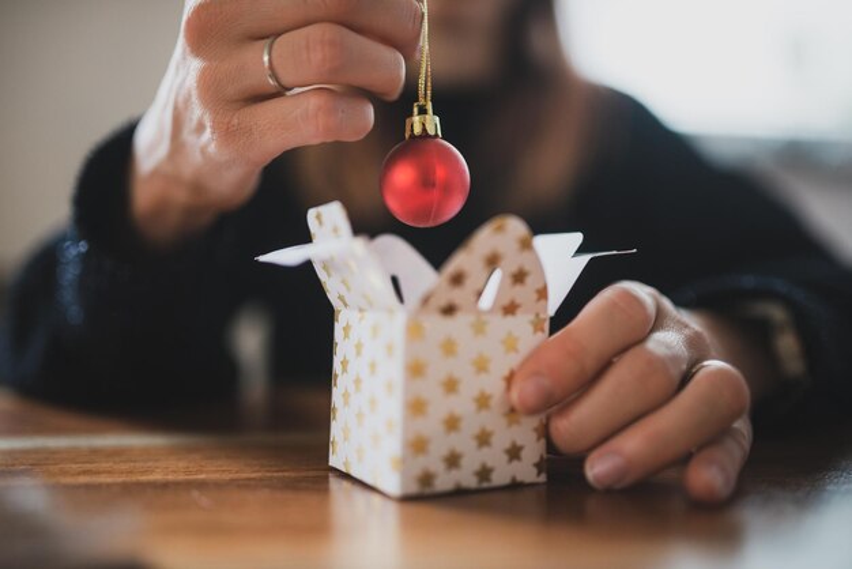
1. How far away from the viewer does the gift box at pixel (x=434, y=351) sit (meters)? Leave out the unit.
0.327
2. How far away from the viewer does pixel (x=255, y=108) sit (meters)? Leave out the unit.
0.384
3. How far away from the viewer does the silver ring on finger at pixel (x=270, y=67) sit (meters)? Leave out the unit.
0.374
